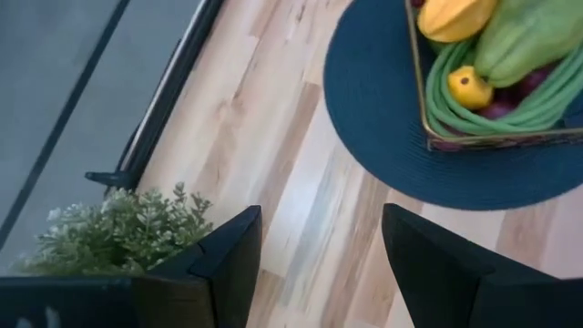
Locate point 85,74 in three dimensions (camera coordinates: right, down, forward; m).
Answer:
(-1.241, -0.550, 1.732)

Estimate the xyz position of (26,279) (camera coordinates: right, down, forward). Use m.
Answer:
(-0.033, 0.014, 0.036)

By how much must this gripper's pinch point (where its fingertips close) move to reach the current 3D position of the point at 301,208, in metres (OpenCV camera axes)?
(-0.001, 0.037, 0.291)

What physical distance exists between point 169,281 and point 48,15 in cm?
265.8

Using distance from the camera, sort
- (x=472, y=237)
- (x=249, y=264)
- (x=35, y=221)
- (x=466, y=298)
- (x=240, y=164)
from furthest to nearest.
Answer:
(x=35, y=221) → (x=240, y=164) → (x=472, y=237) → (x=249, y=264) → (x=466, y=298)

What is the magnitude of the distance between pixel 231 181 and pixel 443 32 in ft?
1.070

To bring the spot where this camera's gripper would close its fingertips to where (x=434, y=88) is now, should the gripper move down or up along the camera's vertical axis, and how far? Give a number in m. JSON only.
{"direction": "up", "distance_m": 0.105}

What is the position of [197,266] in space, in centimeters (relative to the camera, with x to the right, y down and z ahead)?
(-2.1, 2.1, 6.2)

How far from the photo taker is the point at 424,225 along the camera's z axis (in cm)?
8.6

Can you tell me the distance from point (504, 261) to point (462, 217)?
13.05 inches

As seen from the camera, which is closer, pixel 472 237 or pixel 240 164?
pixel 472 237

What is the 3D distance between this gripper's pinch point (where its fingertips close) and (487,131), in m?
0.247

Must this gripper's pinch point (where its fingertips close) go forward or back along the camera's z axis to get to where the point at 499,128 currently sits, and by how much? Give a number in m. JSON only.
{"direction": "forward", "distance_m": 0.160}

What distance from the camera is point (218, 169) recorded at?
44.1 cm

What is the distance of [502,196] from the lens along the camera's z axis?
1.141 ft

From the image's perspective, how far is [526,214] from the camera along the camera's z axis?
34.0 centimetres

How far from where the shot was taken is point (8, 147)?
1.734 m

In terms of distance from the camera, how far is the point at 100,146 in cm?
158.8

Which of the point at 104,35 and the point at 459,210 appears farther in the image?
the point at 104,35

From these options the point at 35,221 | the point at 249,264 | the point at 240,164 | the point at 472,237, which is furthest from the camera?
the point at 35,221

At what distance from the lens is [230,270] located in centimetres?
7.0

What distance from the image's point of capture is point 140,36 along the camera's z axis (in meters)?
1.700

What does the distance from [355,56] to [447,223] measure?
0.262 m

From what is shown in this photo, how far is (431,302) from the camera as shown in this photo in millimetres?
75

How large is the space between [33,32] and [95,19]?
47.9 cm

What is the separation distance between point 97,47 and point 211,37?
1.711 metres

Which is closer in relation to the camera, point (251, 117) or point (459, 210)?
point (459, 210)
